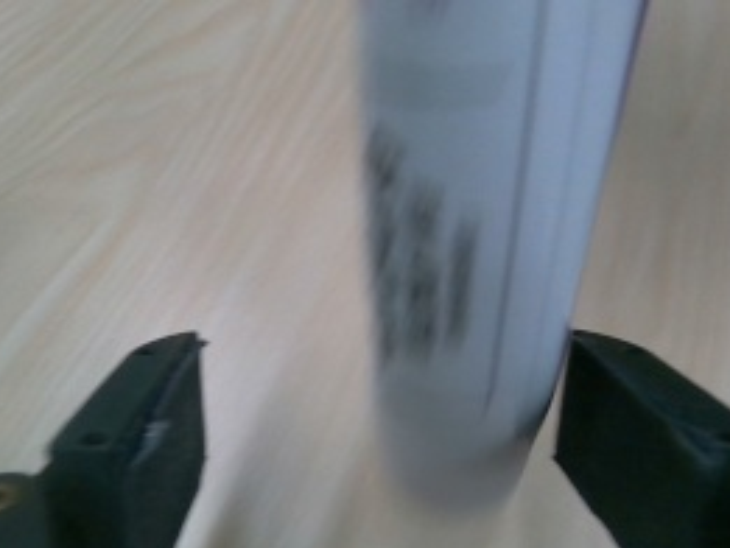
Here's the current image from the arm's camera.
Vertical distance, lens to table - 6in
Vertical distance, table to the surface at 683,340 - 0in
